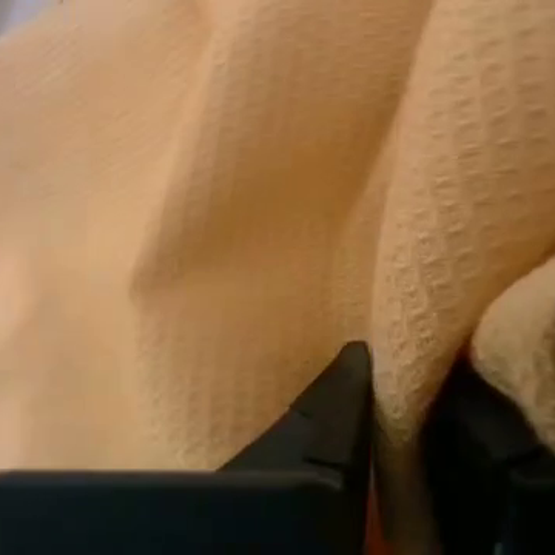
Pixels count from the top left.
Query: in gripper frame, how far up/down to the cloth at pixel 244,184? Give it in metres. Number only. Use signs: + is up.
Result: 0.037
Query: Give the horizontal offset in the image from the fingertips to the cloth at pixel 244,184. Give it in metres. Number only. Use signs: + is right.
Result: -0.033
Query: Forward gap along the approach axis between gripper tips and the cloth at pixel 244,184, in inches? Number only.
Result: 1.0
